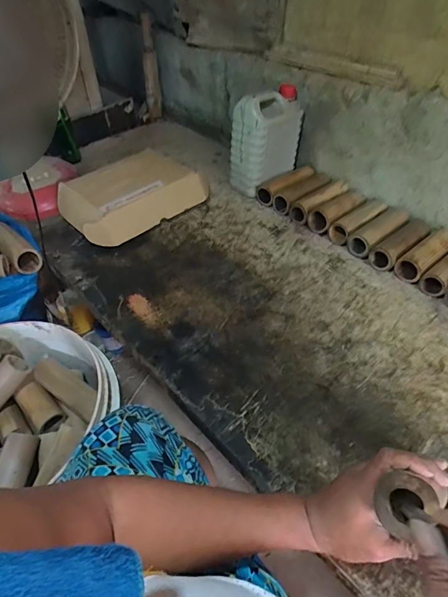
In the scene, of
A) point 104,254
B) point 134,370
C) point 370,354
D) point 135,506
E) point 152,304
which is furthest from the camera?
point 134,370

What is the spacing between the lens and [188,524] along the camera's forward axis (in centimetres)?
37.6

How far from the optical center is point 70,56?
83.4cm

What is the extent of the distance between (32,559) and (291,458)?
0.386 meters

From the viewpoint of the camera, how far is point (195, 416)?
56.1cm

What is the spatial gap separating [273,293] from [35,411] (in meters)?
0.511

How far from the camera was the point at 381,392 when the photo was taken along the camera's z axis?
23.12 inches

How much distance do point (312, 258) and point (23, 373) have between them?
0.633 meters

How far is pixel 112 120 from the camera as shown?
1.236 metres

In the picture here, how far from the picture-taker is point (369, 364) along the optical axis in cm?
62.3

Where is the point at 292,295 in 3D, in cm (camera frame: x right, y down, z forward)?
(13.6, -0.7, 74.0)

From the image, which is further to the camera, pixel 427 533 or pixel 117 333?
pixel 117 333

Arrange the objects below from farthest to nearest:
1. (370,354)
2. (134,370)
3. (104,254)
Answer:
(134,370) → (104,254) → (370,354)

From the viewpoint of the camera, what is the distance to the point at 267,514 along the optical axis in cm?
39.2

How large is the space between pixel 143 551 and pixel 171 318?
0.398m

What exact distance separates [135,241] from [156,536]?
2.037ft

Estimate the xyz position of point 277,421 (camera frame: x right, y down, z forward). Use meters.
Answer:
(0.079, 0.183, 0.551)

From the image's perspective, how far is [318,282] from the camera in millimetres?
768

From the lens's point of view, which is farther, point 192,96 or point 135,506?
point 192,96

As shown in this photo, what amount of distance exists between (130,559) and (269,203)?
0.854 metres

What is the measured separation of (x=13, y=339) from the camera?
763mm

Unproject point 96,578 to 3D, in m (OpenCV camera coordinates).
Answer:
(-0.070, 0.154, 0.205)

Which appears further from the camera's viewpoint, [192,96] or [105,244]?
[192,96]
